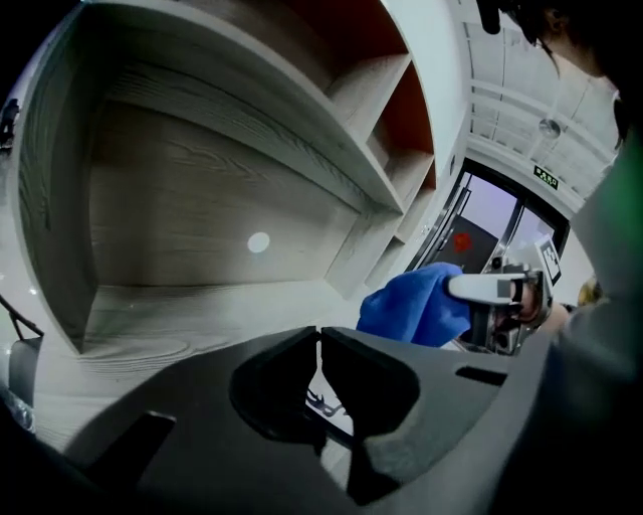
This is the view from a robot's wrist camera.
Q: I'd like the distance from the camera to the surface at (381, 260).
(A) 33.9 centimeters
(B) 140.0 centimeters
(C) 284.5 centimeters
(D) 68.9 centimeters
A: D
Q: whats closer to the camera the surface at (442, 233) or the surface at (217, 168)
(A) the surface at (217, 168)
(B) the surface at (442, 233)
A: A
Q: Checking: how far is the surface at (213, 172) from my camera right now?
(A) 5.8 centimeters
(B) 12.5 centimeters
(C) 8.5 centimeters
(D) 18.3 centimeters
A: D
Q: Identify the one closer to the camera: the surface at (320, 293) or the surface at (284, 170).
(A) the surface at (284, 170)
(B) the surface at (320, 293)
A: A
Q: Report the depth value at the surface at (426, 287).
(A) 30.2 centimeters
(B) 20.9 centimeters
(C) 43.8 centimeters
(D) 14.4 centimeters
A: D
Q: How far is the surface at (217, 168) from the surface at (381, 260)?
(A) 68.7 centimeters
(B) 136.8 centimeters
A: A
